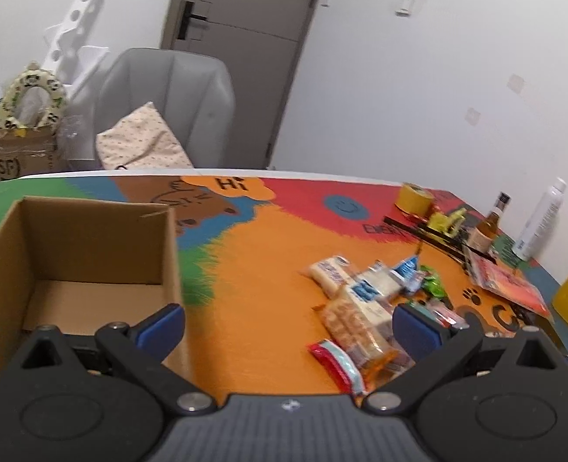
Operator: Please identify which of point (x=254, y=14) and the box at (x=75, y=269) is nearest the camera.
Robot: The box at (x=75, y=269).
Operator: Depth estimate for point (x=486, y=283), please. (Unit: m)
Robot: 0.485 m.
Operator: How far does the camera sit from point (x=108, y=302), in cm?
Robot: 28.4 cm.
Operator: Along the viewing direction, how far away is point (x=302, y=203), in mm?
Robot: 587 mm.
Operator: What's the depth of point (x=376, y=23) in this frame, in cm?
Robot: 127.7 cm.
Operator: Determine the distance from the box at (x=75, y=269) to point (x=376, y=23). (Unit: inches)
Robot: 61.9 in.
